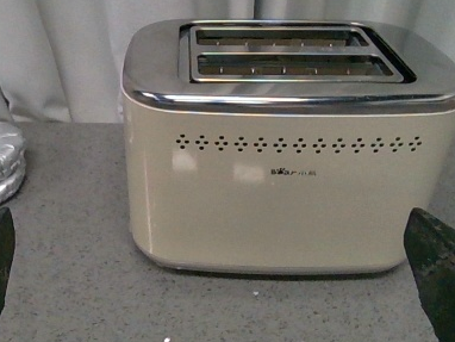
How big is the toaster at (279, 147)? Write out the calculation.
Physical size: about 23.6 cm
Opposite edges: (125, 147), (448, 147)
Size in pixels = 448 - 125 = 323 px
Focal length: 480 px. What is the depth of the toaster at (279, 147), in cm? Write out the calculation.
Depth = focal length * physical size / size in pixels = 480 * 23.6 / 323 = 35.1 cm
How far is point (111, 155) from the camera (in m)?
0.565
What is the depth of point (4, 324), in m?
0.374
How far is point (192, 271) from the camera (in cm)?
41.8
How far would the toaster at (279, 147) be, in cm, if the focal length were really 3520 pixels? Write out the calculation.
Depth = focal length * physical size / size in pixels = 3520 * 23.6 / 323 = 257.2 cm
